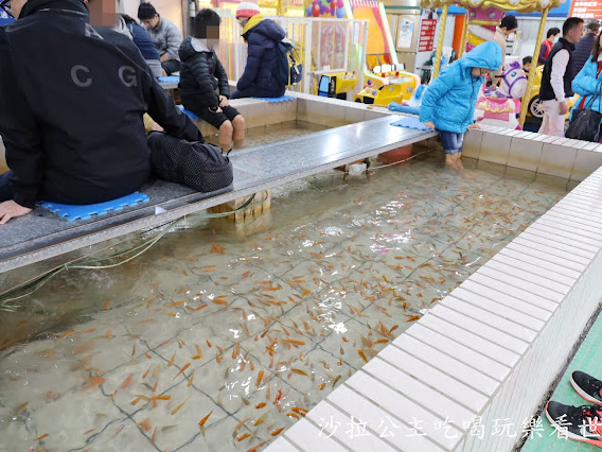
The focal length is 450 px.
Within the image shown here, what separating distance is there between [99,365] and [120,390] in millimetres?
243

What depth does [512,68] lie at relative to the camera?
8166mm

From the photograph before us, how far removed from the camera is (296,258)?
3557 mm

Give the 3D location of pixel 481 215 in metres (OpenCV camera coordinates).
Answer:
(1.82, -0.10, 4.45)

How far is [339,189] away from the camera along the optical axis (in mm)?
5077

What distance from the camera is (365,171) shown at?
567 centimetres

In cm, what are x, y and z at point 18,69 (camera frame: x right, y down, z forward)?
(-145, -80, 232)

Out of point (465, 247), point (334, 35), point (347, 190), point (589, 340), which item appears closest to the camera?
point (589, 340)

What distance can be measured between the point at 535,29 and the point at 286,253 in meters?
17.0

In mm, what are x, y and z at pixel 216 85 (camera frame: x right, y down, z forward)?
(-1157, -1933, 6167)

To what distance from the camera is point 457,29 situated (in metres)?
17.3

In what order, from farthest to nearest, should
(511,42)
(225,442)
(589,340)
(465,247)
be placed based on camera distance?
(511,42), (465,247), (589,340), (225,442)

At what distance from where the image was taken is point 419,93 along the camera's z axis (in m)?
7.67

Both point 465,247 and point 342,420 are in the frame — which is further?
point 465,247

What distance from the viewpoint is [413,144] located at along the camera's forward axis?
6579 mm

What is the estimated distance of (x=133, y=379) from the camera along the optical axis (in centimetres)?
235

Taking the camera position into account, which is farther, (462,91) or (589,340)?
(462,91)

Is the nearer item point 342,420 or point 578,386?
point 342,420

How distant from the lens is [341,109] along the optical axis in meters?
7.25

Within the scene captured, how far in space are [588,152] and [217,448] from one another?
17.0 feet

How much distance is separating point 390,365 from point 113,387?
57.7 inches

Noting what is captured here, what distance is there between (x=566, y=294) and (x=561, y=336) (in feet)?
1.03

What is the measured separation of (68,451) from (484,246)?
333 cm
